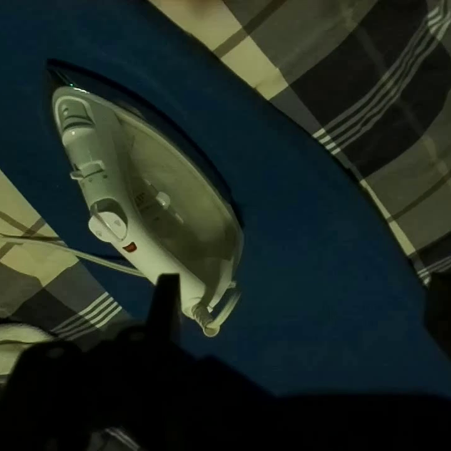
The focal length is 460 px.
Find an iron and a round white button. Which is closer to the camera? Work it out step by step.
Iron: at (192, 225), depth ≈ 46.0 cm
Round white button: at (109, 227), depth ≈ 35.8 cm
Depths: 35.8 < 46.0
Closer: round white button
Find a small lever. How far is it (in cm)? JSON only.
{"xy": [88, 170], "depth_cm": 36.7}
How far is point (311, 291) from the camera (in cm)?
61.7
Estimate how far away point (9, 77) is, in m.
0.408
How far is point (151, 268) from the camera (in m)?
0.389
